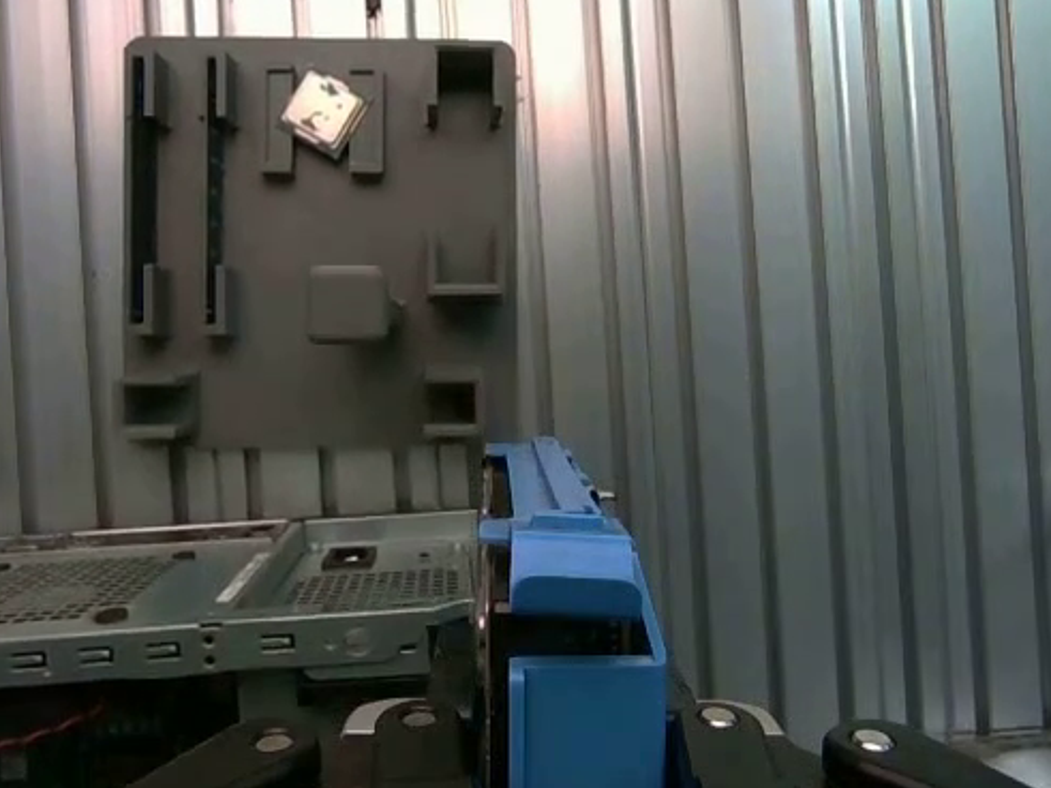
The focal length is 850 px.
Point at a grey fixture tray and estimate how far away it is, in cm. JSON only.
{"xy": [324, 290], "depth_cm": 31.4}
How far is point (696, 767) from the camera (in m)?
0.098
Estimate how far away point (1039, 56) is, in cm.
48.5
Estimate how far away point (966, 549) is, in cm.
47.9
